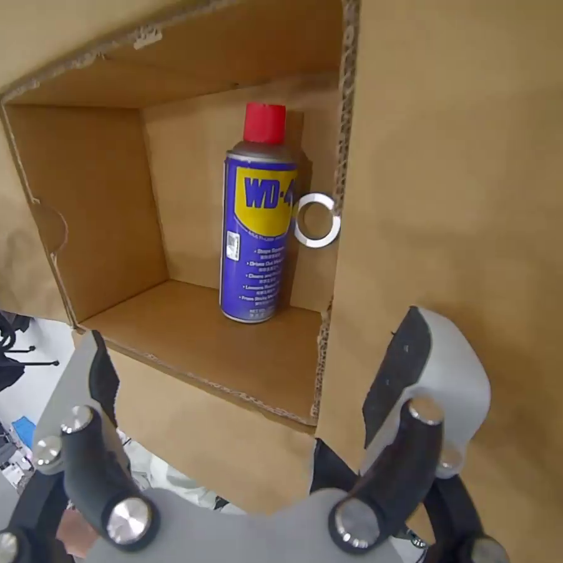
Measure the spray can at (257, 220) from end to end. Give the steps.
Actual size ≈ 19.4 cm
Opposite edges: (251, 323), (264, 104)
Apparent size = √((264 - 251)² + (323 - 104)²) = 219 px
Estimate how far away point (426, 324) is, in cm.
9.1
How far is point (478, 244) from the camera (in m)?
0.099
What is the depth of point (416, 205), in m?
0.106
